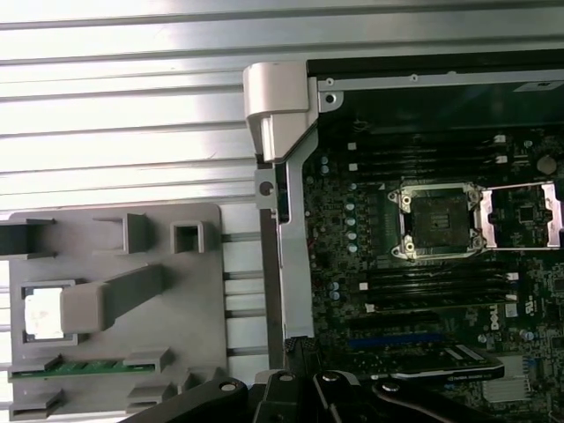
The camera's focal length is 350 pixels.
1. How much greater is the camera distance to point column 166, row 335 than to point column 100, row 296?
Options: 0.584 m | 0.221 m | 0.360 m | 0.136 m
0.136 m
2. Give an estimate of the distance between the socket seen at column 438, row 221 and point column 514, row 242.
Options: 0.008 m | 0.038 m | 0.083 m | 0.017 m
0.083 m
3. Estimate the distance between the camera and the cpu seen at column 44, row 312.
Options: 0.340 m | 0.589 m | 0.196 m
0.340 m
